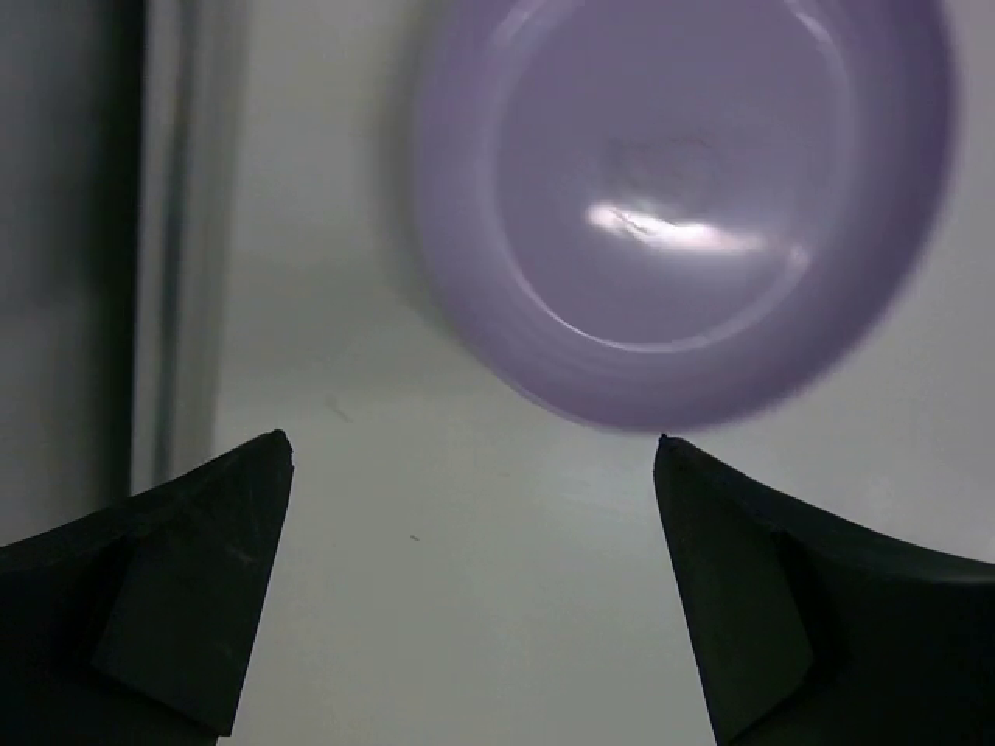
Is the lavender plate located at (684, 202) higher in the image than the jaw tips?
yes
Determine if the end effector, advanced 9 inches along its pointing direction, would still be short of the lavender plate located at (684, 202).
no
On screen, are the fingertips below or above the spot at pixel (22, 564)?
above
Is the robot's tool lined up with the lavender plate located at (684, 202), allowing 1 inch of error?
no
